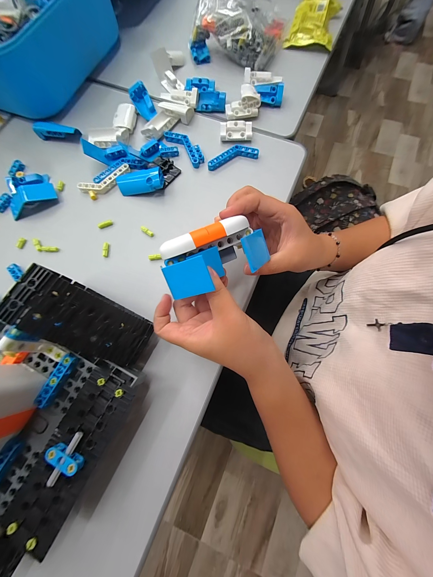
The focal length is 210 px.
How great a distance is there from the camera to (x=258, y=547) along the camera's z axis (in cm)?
64.6

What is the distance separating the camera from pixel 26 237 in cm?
29.9

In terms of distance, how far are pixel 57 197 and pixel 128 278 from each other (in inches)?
6.69

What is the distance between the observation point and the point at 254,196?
204 millimetres

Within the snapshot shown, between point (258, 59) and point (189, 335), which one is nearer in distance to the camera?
point (189, 335)

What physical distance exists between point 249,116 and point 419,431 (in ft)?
1.438

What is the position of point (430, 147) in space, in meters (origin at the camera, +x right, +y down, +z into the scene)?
(1.064, -0.702, 1.046)

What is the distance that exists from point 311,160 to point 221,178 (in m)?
1.029

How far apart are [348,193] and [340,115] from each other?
0.645 m

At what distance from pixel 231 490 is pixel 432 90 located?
2061 millimetres

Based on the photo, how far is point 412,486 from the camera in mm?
137

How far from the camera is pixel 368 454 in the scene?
0.164 meters

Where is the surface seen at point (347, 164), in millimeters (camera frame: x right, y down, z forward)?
(675, -636, 1083)

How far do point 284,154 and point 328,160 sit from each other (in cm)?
99.5

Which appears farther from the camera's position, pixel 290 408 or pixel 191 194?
pixel 191 194

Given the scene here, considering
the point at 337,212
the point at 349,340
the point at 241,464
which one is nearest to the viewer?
the point at 349,340

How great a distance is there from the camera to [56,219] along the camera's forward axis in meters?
0.307

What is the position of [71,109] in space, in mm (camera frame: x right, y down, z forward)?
(-268, -332, 390)

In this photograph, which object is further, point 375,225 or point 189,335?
point 375,225

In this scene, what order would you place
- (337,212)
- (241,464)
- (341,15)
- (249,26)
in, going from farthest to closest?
(337,212) > (241,464) > (341,15) > (249,26)

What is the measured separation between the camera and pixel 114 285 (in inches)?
11.06

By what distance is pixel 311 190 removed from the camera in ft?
2.763

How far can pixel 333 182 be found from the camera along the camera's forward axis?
32.23 inches
